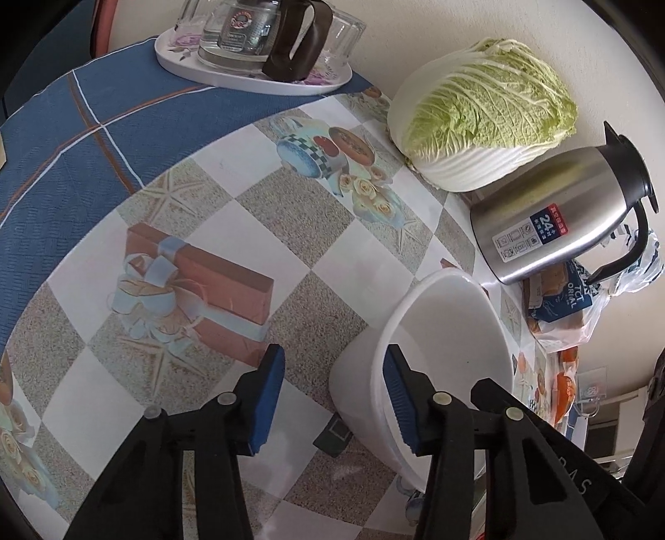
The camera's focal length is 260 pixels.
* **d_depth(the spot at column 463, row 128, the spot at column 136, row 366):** 2.9 inches
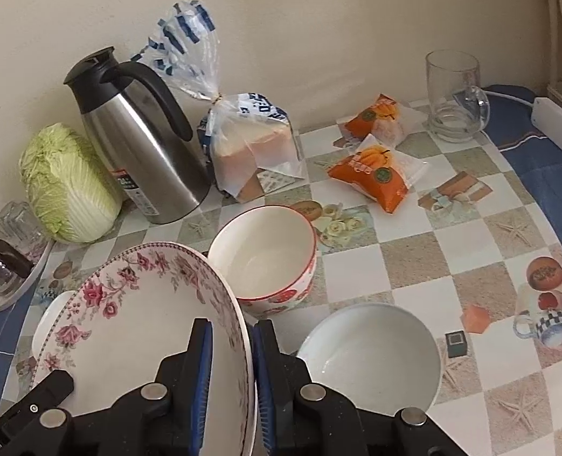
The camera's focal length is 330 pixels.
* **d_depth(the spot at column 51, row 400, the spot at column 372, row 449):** 3.2 inches
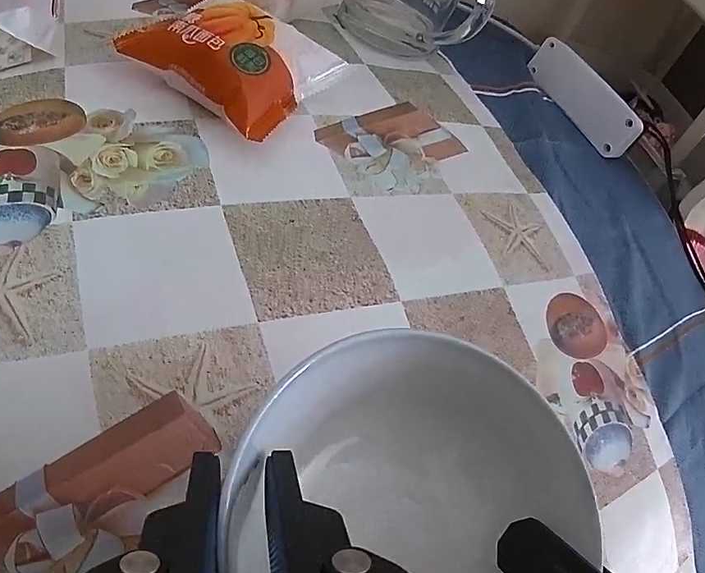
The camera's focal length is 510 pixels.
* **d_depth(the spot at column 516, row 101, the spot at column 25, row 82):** 6.1 inches
